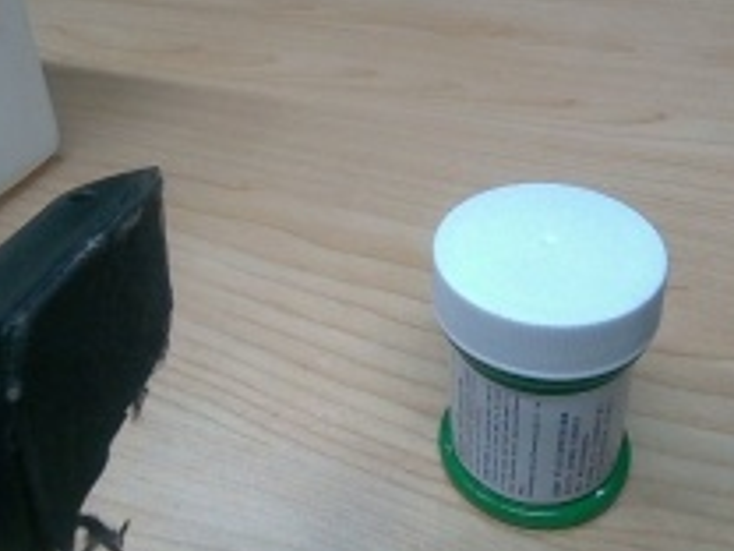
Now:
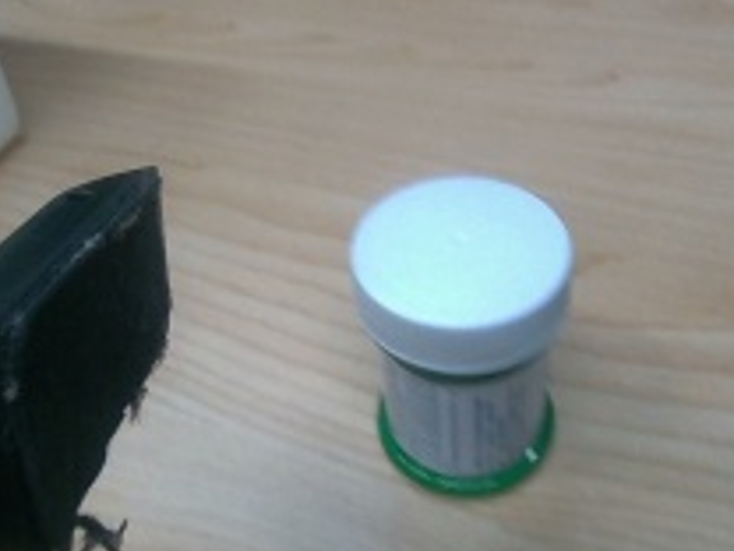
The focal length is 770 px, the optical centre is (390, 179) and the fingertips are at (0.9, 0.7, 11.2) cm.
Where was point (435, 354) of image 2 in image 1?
[526, 358]
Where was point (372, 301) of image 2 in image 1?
[458, 299]
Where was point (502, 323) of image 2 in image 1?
[599, 324]
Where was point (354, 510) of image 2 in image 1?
[417, 537]
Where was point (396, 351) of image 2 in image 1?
[481, 355]
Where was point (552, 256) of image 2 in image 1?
[649, 258]
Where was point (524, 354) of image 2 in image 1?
[620, 362]
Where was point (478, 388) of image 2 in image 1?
[565, 401]
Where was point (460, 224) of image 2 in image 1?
[549, 224]
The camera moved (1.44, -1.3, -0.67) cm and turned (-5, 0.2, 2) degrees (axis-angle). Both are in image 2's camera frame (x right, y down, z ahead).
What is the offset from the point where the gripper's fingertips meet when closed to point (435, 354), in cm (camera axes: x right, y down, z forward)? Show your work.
Match in image 1: (526, 358)
Lens distortion: small
Corrected for the turn = (526, 358) rotated by (5, -0.2, -2) degrees = (526, 284)
Shift in x = 526 - 435 = 91 px
Pixels from centre = 526 - 390 = 136 px
Depth = (focal length * move right - pixels from centre * move ahead) / shift = (770 * 1.44 - 136 * (-0.67)) / 91 = (1108.8 - (-91.12)) / 91 = 1199.92 / 91 = 13.2 cm
Right of the camera = (x - centre x) * depth / focal length = (435 - 390) * 13.2 / 770 = 0.8 cm
Down from the camera = (y - centre y) * depth / focal length = (354 - 179) * 13.2 / 770 = 3.0 cm
Offset = (right, down, depth) - fingertips = (0.8, 3.0, 13.2) - (0.9, 0.7, 11.2) = (-0.1, 2.3, 2.0) cm
If I closed now, would that point be between the fingertips? no
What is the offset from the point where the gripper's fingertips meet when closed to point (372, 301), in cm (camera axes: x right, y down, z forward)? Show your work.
Match in image 1: (458, 299)
Lens distortion: small
Corrected for the turn = (458, 299) rotated by (5, -0.2, -2) degrees = (458, 229)
Shift in x = 458 - 372 = 86 px
Pixels from centre = 458 - 390 = 68 px
Depth = (focal length * move right - pixels from centre * move ahead) / shift = (770 * 1.44 - 68 * (-0.67)) / 86 = (1108.8 - (-45.56)) / 86 = 1154.36 / 86 = 13.4 cm
Right of the camera = (x - centre x) * depth / focal length = (372 - 390) * 13.4 / 770 = -0.3 cm
Down from the camera = (y - centre y) * depth / focal length = (301 - 179) * 13.4 / 770 = 2.1 cm
Offset = (right, down, depth) - fingertips = (-0.3, 2.1, 13.4) - (0.9, 0.7, 11.2) = (-1.2, 1.4, 2.2) cm
If I closed now, would that point be between the fingertips? no
